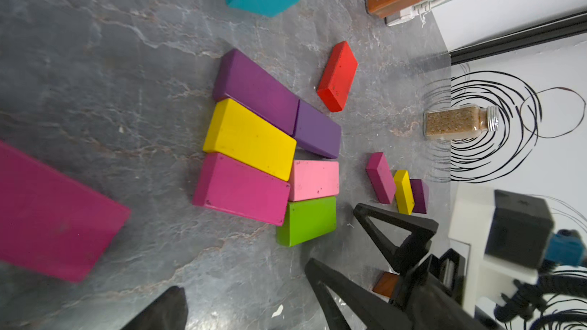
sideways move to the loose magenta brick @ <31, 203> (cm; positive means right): -8.9
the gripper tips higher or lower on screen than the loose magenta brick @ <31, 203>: lower
